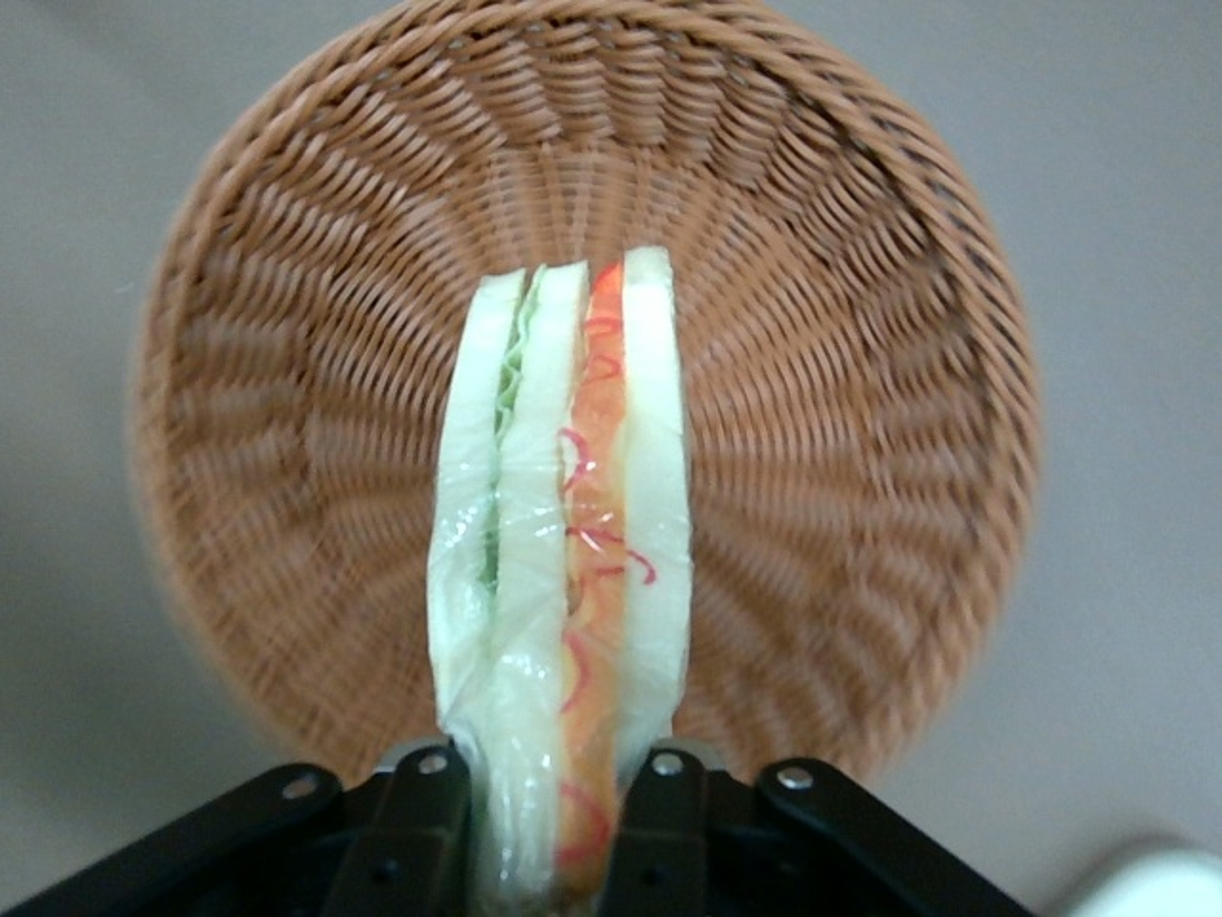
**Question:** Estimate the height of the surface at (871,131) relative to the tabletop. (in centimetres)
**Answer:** about 5.9 centimeters

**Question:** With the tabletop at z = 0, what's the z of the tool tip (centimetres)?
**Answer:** about 13.8 centimeters

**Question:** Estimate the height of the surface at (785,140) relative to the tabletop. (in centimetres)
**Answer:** about 3.6 centimeters

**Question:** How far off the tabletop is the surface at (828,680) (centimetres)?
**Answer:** about 3.4 centimeters

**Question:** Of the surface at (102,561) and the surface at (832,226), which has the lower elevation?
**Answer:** the surface at (102,561)

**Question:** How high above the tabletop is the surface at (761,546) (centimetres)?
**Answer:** about 1.5 centimeters

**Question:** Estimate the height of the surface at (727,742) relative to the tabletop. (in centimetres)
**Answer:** about 3.2 centimeters

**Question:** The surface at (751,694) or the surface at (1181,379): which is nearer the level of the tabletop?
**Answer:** the surface at (1181,379)

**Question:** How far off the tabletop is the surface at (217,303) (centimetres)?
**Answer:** about 4.2 centimeters

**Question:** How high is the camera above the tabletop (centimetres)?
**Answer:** about 28.9 centimeters

